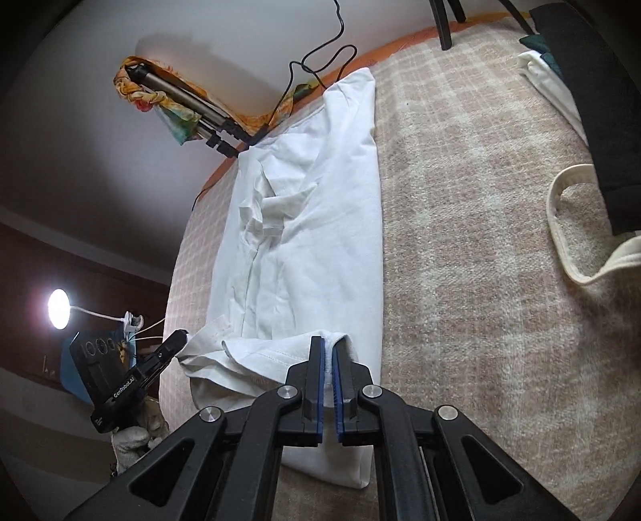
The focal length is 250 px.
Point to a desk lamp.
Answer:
(58, 315)

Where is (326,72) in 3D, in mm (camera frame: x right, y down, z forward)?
(6, -339, 300)

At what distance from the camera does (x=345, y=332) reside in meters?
0.14

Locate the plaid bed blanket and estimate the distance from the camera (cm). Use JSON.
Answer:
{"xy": [461, 240], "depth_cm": 11.1}

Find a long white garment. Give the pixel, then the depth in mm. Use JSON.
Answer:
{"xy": [313, 224], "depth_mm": 183}

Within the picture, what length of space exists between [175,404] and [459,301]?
0.43m

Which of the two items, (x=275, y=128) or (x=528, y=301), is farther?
(x=275, y=128)

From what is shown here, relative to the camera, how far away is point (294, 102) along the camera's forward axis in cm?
33.1

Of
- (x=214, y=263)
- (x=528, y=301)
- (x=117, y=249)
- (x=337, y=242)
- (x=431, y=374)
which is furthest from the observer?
(x=117, y=249)

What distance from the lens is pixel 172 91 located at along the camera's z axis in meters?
0.27

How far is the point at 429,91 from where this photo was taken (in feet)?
0.49

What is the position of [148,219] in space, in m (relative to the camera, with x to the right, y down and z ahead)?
(-0.724, -0.247, 0.819)

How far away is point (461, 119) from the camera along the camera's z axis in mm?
125

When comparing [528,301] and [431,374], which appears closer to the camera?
[528,301]

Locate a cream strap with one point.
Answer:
(561, 240)

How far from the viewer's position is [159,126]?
1.270 ft

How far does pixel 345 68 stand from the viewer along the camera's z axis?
264mm

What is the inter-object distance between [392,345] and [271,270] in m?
0.12

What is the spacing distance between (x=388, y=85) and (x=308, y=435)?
28.5cm

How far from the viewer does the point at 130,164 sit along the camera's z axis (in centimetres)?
49.7

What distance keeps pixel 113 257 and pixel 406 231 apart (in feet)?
5.91
